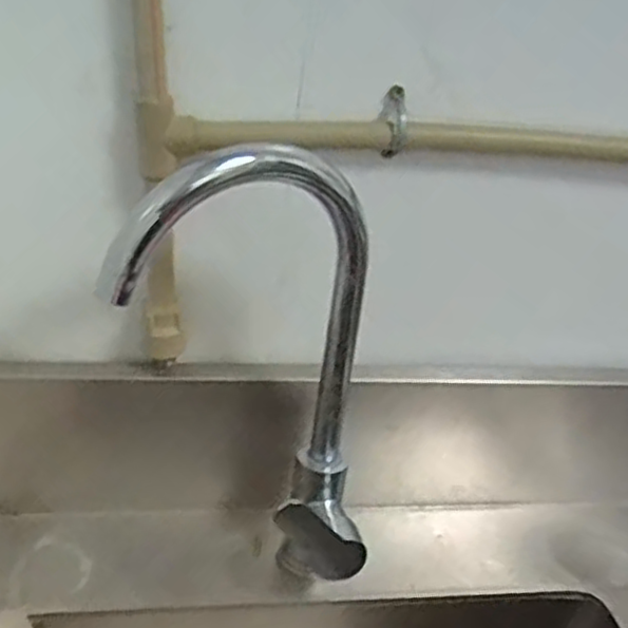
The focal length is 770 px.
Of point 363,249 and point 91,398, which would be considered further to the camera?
point 91,398

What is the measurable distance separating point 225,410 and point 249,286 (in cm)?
11.7

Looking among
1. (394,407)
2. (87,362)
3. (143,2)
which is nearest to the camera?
(143,2)

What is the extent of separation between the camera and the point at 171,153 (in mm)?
547

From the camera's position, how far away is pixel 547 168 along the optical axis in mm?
673

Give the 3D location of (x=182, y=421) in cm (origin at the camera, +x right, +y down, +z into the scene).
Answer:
(-12.2, 10.0, 71.1)

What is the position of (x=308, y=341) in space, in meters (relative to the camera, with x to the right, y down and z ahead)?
(-0.005, 0.025, 0.692)

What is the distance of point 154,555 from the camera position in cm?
69.6

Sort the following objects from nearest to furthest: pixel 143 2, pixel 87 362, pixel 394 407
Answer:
pixel 143 2
pixel 87 362
pixel 394 407

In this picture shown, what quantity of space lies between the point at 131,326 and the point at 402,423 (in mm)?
266

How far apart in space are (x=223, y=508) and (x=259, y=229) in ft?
0.872

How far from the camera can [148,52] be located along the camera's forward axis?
0.519 m

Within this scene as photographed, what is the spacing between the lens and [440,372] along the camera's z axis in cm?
70.3

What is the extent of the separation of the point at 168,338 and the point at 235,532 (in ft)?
0.705

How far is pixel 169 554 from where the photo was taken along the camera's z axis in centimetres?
70.0

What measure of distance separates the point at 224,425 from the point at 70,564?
176 millimetres

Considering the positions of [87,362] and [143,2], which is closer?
[143,2]

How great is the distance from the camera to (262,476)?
28.04 inches

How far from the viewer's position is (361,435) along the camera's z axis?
2.373 feet

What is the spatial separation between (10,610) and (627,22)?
60.9 centimetres

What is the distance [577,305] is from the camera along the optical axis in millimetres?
850

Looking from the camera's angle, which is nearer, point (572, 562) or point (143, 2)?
point (143, 2)

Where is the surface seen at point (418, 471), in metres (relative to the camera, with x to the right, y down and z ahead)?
(0.102, 0.154, 0.762)
